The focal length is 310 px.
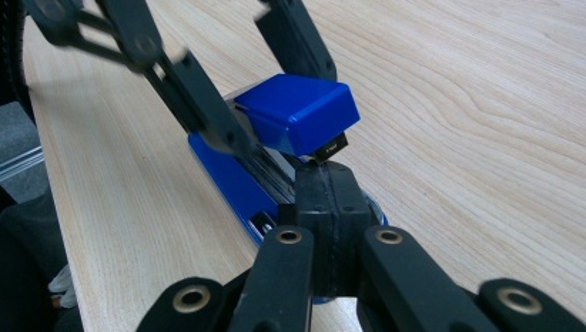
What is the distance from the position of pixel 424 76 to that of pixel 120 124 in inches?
9.03

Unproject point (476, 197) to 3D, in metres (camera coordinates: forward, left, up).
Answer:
(0.162, -0.097, -0.016)

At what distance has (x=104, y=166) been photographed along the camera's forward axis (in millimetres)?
208

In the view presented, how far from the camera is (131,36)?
89mm

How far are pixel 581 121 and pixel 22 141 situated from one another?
1.636 metres

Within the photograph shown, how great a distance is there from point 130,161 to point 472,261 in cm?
20.8

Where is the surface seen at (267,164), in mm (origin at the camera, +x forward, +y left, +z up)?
(140, 11, 1)

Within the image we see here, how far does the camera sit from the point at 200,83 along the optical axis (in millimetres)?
97

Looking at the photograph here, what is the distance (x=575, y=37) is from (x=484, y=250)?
0.684 feet

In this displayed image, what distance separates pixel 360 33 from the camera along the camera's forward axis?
27.4 cm

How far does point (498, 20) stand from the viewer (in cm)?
26.2

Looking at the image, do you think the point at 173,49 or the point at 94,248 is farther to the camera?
the point at 173,49

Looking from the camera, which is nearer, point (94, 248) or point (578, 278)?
point (578, 278)

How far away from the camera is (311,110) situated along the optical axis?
0.258 ft

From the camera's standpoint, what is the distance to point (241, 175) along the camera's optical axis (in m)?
0.170

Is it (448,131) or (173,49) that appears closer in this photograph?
(448,131)

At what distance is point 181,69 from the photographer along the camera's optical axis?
0.310ft

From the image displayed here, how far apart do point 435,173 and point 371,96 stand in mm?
75

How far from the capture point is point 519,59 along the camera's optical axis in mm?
227

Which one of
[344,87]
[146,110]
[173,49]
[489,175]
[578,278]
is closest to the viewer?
[344,87]

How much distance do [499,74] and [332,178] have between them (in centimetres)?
20.8

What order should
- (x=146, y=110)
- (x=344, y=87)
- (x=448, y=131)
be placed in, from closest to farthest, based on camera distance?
1. (x=344, y=87)
2. (x=448, y=131)
3. (x=146, y=110)

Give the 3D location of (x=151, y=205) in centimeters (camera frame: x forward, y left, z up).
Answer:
(18.3, 8.3, -2.4)
